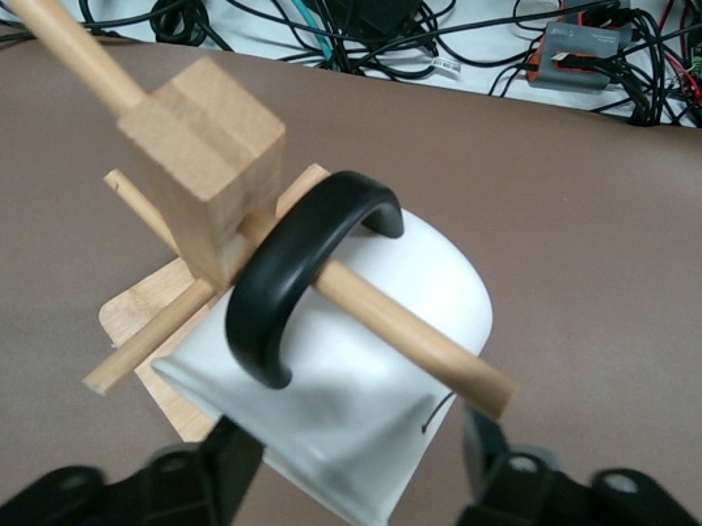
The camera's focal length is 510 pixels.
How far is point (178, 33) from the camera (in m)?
0.49
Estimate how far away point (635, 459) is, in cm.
47.2
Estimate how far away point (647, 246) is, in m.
0.55
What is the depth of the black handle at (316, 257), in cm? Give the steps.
Physical size ≈ 5.2 cm
Endpoints: (238, 361), (375, 181)
Size in pixels = √((375 − 238)² + (361 − 181)²) = 226 px
Depth = focal length × physical size / size in pixels = 510 × 5.2 / 226 = 11.7 cm
